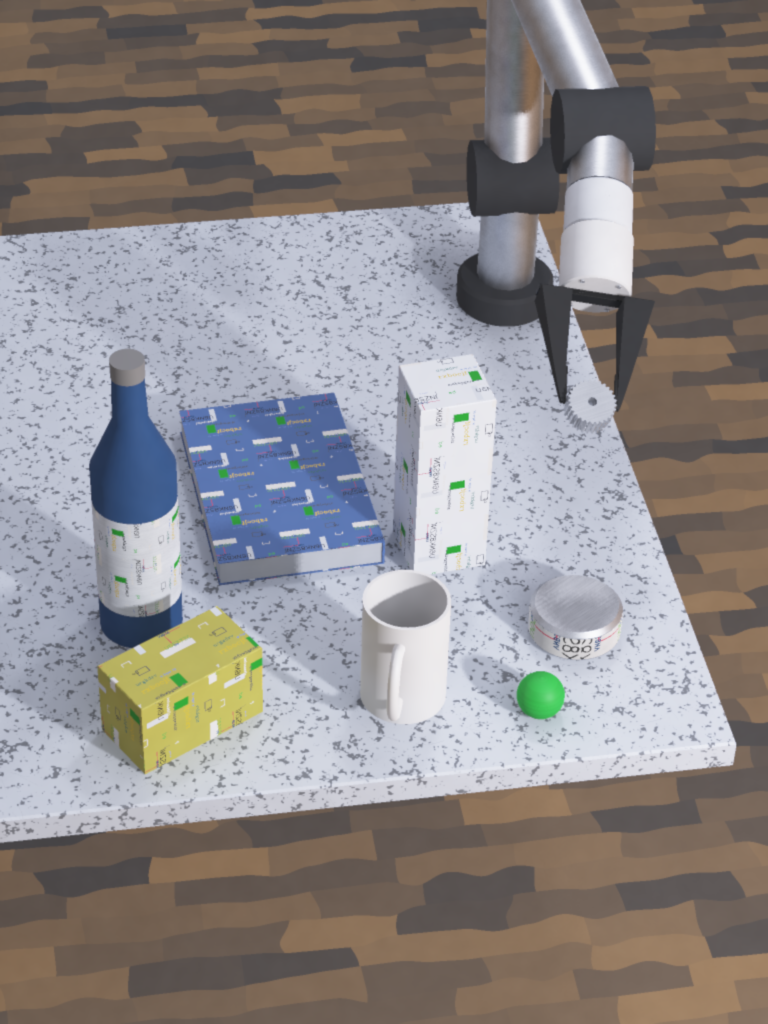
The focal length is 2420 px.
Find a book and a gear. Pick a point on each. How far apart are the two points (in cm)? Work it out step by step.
Book: at (280, 489), depth ≈ 233.4 cm
Gear: at (589, 406), depth ≈ 214.3 cm
Offset across the image ≈ 29.0 cm
Depth offset = 233.4 - 214.3 = 19.1 cm
Straight-line distance = sqrt(offset across the image^2 + depth offset^2) = sqrt(29.0^2 + 19.1^2) = 34.7 cm
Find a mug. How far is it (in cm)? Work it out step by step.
Location: (404, 646)
Opposite edges: (403, 723), (407, 570)
Span in the image = sqrt((407 - 403)^2 + (723 - 570)^2) = 153 px
Real span ≈ 13.6 cm
Depth = focal length * real span / span in the image = 2420 * 13.6 / 153 = 215.1 cm
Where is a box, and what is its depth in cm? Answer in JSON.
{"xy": [443, 464], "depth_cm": 220.2}
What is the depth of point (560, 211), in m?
4.15
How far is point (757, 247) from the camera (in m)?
4.08
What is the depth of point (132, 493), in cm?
208.3
